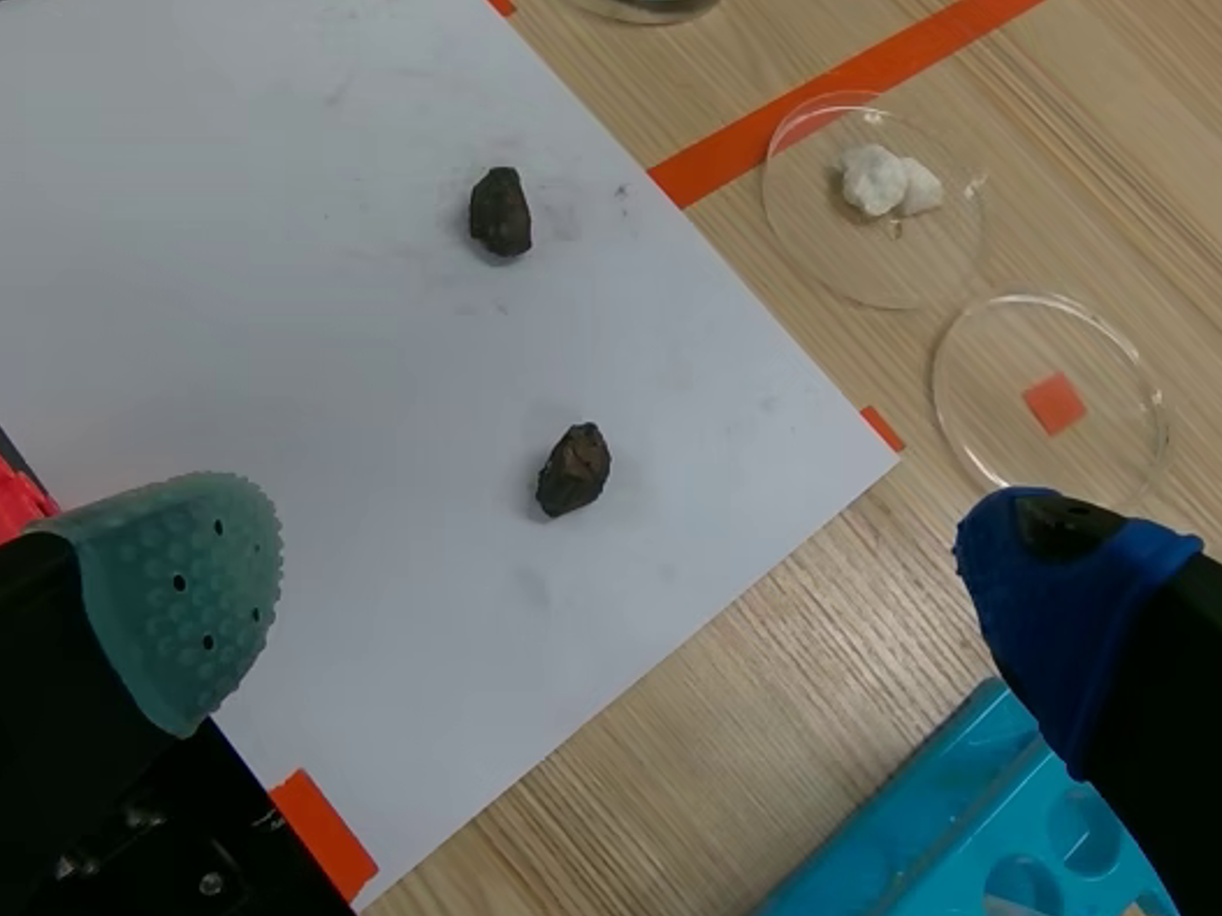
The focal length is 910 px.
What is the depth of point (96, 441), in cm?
25.9
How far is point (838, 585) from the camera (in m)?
0.297
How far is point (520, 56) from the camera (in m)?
0.337
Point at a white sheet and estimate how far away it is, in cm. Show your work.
Pixel: (251, 244)
Edge pixels: (138, 484), (582, 105)
Size in pixels = √((582 − 138)² + (484 − 105)²) = 584 px
Actual size ≈ 19.9 cm
Distance from the camera = focal length × actual size / size in pixels = 910 × 19.9 / 584 = 31.0 cm
